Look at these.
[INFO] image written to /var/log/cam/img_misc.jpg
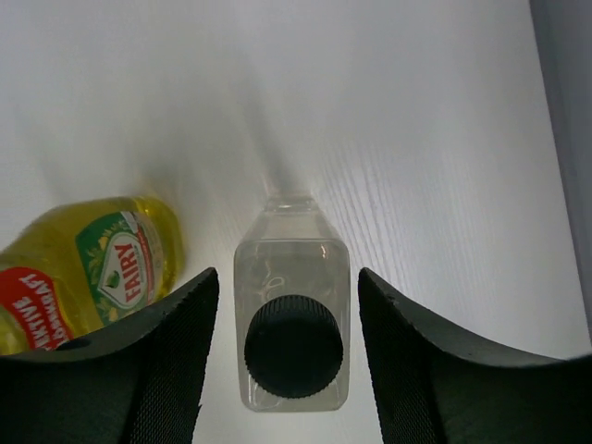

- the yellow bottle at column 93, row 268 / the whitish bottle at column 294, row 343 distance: 0.116 m
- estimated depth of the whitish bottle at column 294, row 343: 0.121 m
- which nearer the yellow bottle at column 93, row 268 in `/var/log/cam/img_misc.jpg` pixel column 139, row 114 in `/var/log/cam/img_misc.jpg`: The yellow bottle at column 93, row 268 in `/var/log/cam/img_misc.jpg`
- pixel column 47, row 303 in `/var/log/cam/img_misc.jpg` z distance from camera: 0.144 m
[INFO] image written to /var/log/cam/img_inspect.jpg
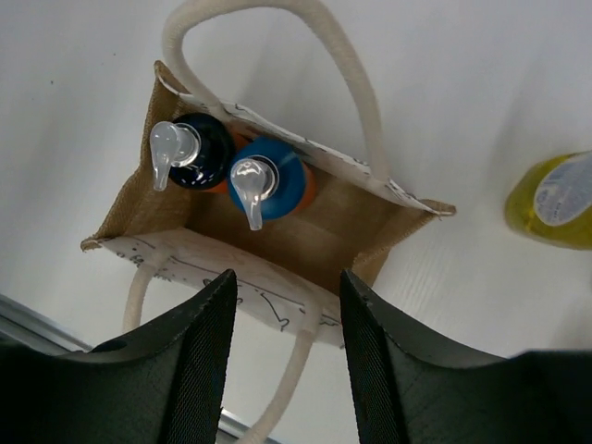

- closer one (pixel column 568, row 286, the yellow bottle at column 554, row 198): The yellow bottle at column 554, row 198
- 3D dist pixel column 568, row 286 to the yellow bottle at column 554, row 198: 0.126 m
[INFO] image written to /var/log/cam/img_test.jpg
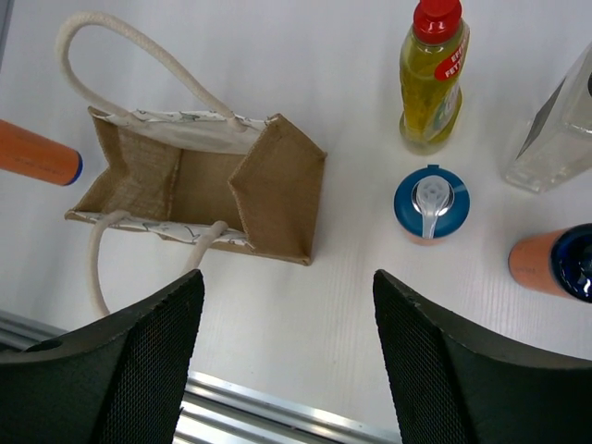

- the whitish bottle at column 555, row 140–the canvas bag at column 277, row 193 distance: 0.240 m
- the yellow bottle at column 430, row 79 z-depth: 0.269 m
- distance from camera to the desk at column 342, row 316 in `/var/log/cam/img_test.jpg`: 0.423 m
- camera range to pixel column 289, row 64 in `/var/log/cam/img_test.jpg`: 0.479 m
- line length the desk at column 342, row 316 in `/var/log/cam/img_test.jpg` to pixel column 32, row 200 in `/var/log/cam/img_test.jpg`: 0.553 m
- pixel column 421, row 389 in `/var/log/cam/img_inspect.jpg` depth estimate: 0.055 m
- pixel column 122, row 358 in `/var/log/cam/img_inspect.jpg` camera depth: 0.062 m
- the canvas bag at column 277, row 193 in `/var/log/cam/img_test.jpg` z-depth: 0.380 m
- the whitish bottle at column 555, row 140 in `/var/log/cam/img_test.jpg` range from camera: 0.250 m
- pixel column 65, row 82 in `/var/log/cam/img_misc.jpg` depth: 0.276 m
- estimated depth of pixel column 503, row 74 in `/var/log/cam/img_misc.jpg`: 0.280 m
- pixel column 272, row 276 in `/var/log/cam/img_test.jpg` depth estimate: 0.455 m
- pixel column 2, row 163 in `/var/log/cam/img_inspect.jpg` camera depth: 0.426 m
